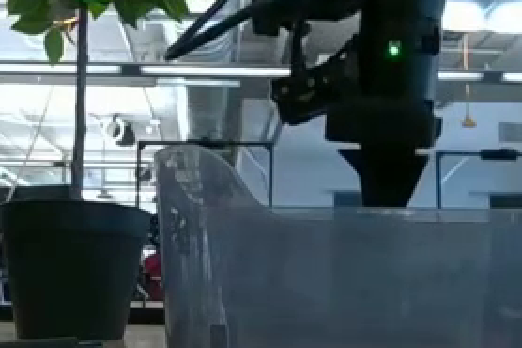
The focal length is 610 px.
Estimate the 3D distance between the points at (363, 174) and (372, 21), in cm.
10.1
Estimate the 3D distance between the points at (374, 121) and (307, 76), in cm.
7.7
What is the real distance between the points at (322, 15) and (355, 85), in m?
0.055
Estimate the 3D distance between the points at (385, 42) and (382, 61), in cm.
1.2
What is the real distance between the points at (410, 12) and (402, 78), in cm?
4.1
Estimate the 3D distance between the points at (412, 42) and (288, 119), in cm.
9.4
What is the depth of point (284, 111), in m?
0.435
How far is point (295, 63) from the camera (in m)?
0.410
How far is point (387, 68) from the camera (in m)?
0.404
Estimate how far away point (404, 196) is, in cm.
41.4
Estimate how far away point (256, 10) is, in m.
0.422
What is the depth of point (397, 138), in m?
0.347
